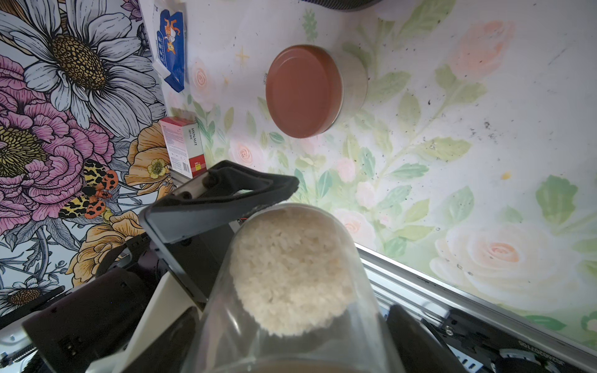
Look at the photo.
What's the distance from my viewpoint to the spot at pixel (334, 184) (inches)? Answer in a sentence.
The spot at pixel (334, 184) is at a depth of 14.5 in.
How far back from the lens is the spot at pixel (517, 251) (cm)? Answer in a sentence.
From the viewpoint of this photo, the spot at pixel (517, 251) is 25.9 cm away.
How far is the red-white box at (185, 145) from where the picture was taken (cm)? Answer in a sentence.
Relative to the camera, the red-white box at (185, 145) sits at a depth of 50.4 cm.
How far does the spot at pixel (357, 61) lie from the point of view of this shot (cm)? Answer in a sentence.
In this image, the depth of the spot at pixel (357, 61) is roughly 25.2 cm.
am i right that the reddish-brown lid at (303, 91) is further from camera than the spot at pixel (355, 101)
Nope
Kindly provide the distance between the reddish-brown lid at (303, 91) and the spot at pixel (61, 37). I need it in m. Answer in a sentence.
The actual distance between the reddish-brown lid at (303, 91) and the spot at pixel (61, 37) is close to 0.569 m.
